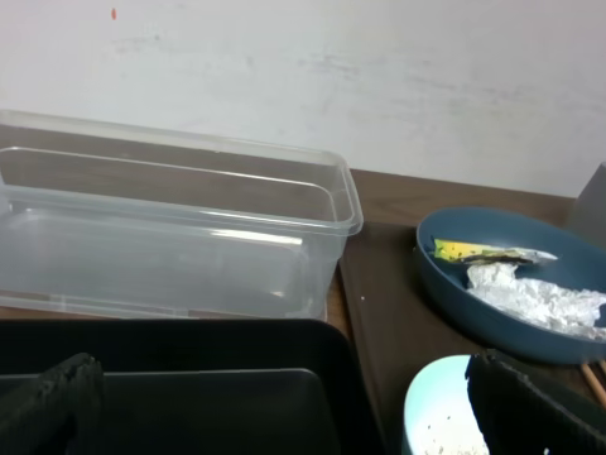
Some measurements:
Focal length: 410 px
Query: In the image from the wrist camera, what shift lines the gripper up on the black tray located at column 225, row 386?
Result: Depth aside, aligning with the black tray needs a move of 38 millimetres left and 142 millimetres down.
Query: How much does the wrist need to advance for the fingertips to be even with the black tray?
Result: The remaining forward travel before the fingers are even with the black tray is 127 millimetres.
